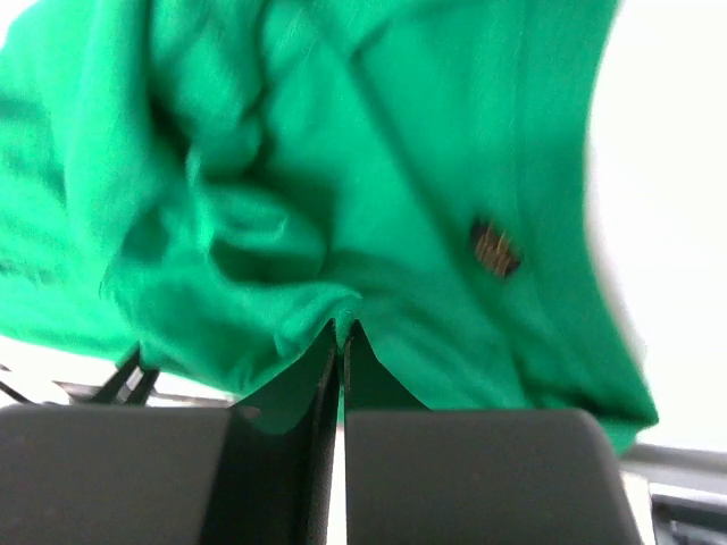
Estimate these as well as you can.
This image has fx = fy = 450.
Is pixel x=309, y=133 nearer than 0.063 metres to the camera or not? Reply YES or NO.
NO
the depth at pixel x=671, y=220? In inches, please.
about 4.1 inches
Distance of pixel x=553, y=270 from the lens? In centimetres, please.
about 12.3 centimetres
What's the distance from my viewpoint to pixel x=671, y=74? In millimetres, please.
about 84 millimetres
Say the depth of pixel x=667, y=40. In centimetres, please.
about 8.1 centimetres
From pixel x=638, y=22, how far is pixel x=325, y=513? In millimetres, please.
about 102 millimetres
